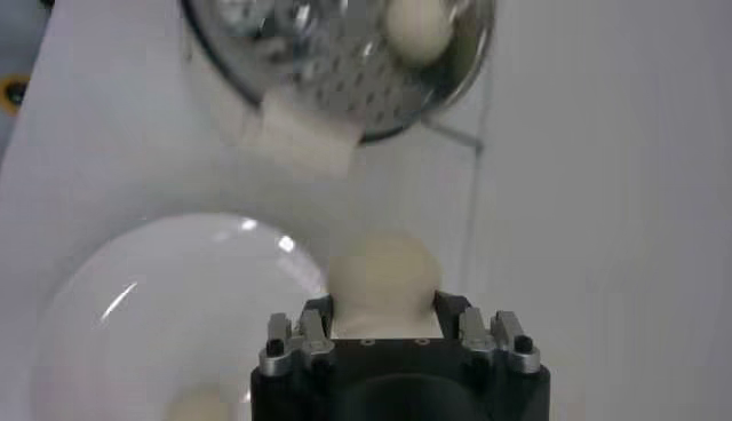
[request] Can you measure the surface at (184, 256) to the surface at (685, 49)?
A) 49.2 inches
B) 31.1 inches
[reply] B
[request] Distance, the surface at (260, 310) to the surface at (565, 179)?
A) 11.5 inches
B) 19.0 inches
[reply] B
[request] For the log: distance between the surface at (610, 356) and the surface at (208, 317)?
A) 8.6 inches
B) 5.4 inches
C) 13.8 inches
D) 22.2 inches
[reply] D
